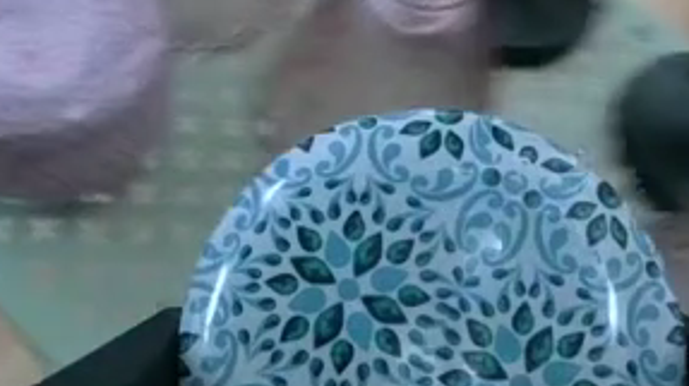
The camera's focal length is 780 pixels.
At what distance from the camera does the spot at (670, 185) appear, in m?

Around 0.224 meters.

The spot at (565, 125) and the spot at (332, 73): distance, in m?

Roughly 0.086 meters in a straight line.

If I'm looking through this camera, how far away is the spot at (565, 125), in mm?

The depth is 239 millimeters.

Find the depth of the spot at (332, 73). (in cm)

It's about 19.1 centimeters away.

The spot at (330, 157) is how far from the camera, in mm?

Somewhere near 104 millimeters.

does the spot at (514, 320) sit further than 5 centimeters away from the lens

yes

